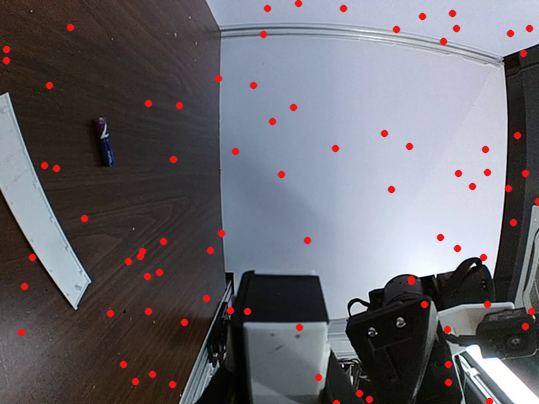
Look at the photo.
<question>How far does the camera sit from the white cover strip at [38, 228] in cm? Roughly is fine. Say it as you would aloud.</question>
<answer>Thirteen centimetres.</answer>
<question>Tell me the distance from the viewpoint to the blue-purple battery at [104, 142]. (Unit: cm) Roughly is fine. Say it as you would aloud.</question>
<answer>Twenty centimetres.</answer>
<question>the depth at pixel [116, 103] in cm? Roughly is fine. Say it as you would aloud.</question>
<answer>Twenty-two centimetres.</answer>
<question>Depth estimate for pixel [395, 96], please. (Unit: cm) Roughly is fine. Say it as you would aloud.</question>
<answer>Seventy-four centimetres.</answer>
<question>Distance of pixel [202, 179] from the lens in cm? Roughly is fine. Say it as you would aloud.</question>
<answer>Fifty-five centimetres.</answer>
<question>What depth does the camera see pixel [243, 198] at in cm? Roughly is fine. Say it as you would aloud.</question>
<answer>Seventy-eight centimetres.</answer>
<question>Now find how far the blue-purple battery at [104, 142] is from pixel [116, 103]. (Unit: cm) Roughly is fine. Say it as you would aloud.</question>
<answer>Five centimetres.</answer>
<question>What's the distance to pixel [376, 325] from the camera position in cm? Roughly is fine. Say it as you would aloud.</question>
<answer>Eighteen centimetres.</answer>
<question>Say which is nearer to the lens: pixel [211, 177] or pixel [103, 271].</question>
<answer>Pixel [103, 271].</answer>
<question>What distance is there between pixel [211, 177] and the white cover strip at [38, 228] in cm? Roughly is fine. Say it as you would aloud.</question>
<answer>Fifty centimetres.</answer>
